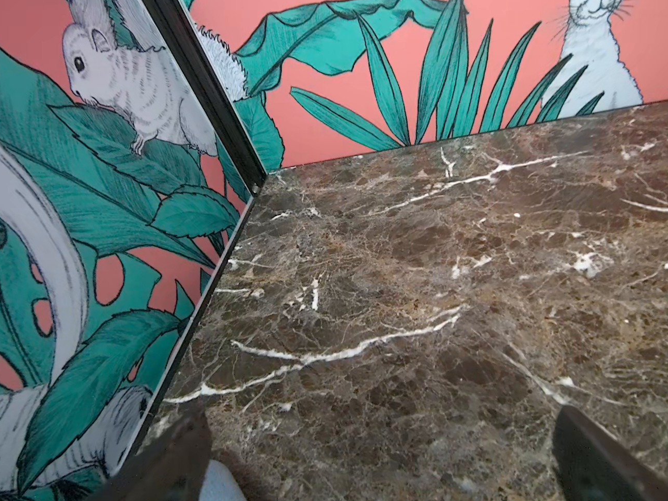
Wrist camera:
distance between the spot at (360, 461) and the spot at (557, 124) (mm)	452
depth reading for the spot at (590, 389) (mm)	230
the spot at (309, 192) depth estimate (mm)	513
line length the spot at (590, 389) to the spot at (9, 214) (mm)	459
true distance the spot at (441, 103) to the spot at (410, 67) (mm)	68
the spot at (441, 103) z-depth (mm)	496
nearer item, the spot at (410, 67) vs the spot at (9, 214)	spot at (9, 214)
